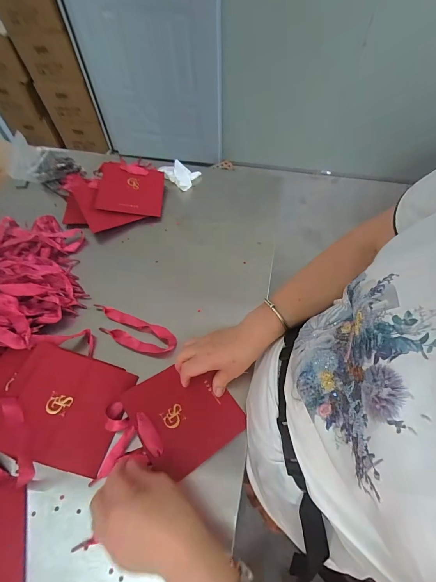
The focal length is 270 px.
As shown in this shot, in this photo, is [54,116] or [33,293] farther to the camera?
[54,116]

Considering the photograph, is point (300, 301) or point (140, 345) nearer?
point (300, 301)

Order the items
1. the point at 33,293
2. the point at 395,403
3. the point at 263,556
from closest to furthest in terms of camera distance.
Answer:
1. the point at 395,403
2. the point at 33,293
3. the point at 263,556

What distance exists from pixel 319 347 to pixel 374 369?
9.6cm

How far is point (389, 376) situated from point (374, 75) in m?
0.41

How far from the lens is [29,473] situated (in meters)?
0.35

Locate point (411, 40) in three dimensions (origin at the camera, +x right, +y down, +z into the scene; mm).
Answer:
(240, -310, 340)

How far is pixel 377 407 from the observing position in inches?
7.15

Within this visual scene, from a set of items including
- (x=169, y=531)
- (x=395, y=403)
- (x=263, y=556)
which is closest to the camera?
(x=395, y=403)

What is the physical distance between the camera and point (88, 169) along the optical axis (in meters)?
0.73

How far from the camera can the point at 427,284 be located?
7.41 inches

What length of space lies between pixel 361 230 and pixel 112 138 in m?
2.28

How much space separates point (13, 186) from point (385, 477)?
0.87 meters

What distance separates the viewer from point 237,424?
0.39 metres

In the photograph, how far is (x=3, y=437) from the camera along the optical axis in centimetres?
36.4

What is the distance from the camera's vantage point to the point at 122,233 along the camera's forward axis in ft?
2.01

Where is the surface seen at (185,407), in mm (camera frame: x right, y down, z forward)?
(-48, 172, 405)

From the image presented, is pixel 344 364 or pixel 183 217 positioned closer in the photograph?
pixel 344 364

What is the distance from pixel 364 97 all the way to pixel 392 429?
463mm

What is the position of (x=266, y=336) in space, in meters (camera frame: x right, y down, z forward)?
(0.068, 0.064, 0.384)

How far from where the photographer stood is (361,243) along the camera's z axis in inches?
13.85

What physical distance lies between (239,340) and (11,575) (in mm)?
381

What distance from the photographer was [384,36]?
0.32 metres
